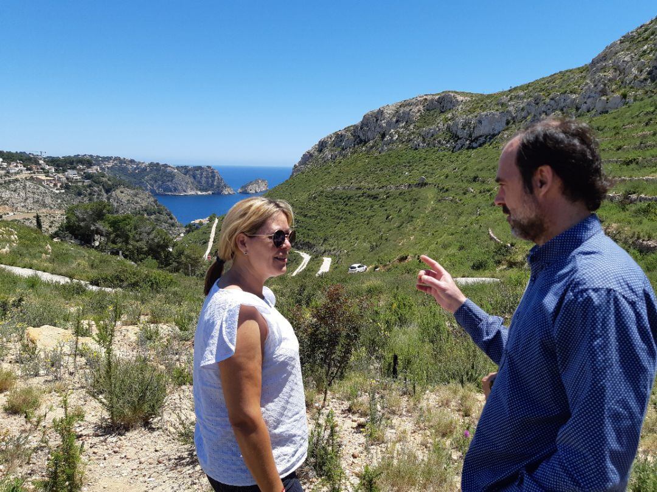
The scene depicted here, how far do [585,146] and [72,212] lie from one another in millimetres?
48269

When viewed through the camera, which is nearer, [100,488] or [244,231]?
[244,231]

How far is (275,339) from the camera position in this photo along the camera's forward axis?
5.43 ft

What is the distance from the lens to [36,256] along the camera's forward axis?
18328mm

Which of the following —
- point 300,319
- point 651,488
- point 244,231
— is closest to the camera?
point 244,231

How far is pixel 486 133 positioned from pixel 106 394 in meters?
54.8

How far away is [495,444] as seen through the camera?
1274 mm

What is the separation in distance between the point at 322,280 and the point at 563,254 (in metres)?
12.5

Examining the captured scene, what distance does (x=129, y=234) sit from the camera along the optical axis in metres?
38.6

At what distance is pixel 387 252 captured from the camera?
29.5 m

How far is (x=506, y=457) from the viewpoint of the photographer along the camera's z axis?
126 centimetres

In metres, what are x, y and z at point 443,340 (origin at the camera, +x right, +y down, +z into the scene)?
(1.88, 1.54, 6.09)

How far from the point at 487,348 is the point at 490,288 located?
9.17 metres

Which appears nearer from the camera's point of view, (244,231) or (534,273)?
(534,273)

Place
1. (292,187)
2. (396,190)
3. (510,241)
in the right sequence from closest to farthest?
(510,241)
(396,190)
(292,187)

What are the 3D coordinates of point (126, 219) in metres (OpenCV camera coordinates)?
(-21.66, -2.83, 40.03)

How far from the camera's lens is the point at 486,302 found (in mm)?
8328

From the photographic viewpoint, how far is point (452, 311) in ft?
6.89

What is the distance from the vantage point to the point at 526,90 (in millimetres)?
51750

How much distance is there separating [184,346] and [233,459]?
498cm

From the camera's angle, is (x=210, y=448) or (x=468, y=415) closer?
(x=210, y=448)

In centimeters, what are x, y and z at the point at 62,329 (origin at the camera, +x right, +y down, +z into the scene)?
(-469, 148, 661)

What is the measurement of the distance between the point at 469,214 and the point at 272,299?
2790 centimetres
